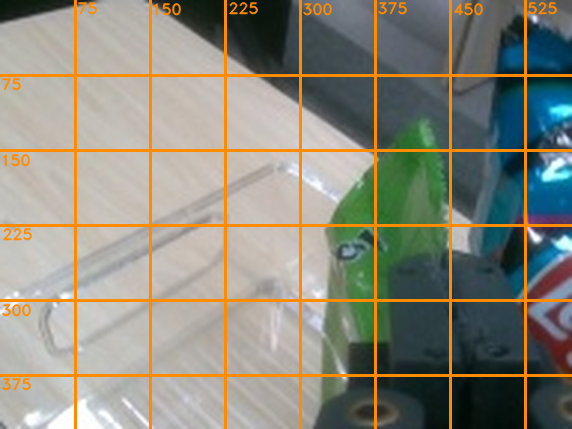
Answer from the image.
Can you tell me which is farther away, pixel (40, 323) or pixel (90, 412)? pixel (90, 412)
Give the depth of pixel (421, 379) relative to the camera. 7.6 centimeters
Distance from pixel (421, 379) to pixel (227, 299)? 26.3 centimeters
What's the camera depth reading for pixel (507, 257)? 13.9 centimeters
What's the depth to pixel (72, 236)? 35.6 centimeters
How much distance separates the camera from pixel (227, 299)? 33.3 centimeters
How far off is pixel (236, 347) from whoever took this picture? 31.2 centimeters
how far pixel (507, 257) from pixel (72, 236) 26.9 centimeters
